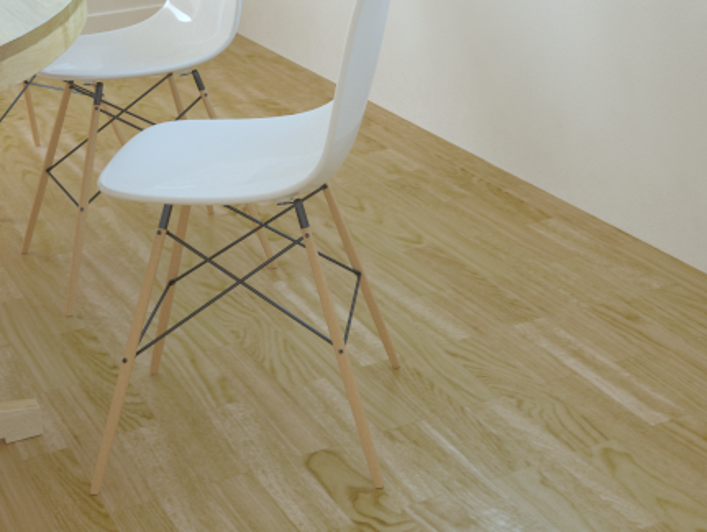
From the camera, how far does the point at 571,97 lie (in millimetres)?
3267

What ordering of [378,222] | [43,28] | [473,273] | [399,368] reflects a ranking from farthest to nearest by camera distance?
[378,222], [473,273], [399,368], [43,28]

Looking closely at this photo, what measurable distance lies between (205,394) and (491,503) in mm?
620

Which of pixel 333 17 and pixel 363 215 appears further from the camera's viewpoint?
pixel 333 17

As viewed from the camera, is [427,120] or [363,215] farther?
[427,120]

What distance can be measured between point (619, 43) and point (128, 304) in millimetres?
1155

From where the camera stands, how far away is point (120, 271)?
3180mm

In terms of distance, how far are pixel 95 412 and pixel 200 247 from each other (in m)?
0.76

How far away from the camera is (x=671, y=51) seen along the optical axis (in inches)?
113

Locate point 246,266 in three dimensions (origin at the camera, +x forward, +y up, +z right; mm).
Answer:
(3158, 1, -227)

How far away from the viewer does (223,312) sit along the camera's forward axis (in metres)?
2.94

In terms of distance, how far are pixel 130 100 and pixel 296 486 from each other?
2.40 meters

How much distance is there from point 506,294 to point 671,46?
60cm

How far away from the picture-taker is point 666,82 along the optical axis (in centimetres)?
292

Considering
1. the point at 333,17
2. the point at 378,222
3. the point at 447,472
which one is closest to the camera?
the point at 447,472

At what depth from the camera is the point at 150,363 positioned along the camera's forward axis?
275 cm

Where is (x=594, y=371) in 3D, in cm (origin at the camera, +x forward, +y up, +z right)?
(259, -18, 42)

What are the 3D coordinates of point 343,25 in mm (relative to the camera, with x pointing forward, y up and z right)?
(4366, 726, -32)

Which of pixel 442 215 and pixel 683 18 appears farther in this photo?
pixel 442 215

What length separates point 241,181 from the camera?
2.28 metres

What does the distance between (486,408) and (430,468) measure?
0.69ft

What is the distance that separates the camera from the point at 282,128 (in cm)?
247

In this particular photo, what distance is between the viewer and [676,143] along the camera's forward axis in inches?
116
